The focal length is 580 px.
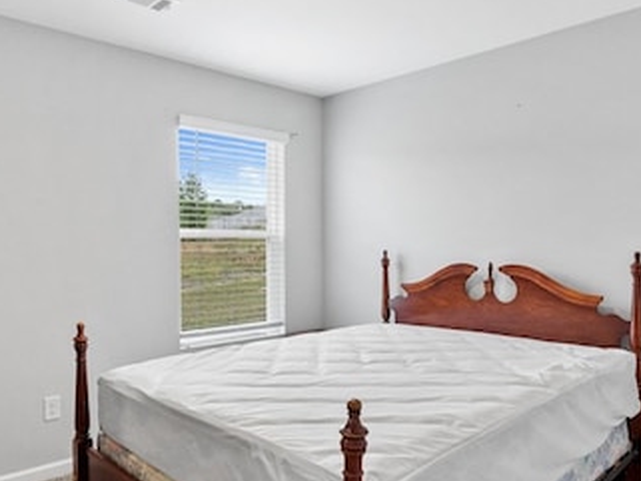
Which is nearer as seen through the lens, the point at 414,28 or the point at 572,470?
the point at 572,470

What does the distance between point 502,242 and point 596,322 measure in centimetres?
71

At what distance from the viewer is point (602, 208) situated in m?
3.06

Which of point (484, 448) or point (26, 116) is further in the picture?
point (26, 116)

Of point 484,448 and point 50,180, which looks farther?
point 50,180

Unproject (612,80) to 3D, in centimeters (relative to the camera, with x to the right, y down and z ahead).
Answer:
(150, -82, 304)

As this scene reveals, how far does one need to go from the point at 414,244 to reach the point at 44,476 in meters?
2.60

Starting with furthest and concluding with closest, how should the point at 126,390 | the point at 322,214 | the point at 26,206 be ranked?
the point at 322,214 → the point at 26,206 → the point at 126,390

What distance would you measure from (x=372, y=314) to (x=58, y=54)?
260cm

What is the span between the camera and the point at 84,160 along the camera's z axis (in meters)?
3.22

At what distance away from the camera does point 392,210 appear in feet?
13.4

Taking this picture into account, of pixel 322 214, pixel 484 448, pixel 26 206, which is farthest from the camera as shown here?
pixel 322 214

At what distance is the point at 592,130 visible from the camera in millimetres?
3105

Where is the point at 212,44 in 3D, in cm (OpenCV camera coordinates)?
(-63, -113, 336)

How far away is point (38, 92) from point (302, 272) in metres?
2.18

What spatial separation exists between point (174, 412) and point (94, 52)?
2.28 m

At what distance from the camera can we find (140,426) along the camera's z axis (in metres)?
2.08

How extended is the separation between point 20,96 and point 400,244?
248cm

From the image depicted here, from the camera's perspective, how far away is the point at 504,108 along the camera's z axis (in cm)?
347

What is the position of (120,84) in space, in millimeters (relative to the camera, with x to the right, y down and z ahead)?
(-1175, -911, 3382)

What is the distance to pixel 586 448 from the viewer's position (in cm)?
222

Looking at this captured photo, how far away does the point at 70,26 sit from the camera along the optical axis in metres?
3.08

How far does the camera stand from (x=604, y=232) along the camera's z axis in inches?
120
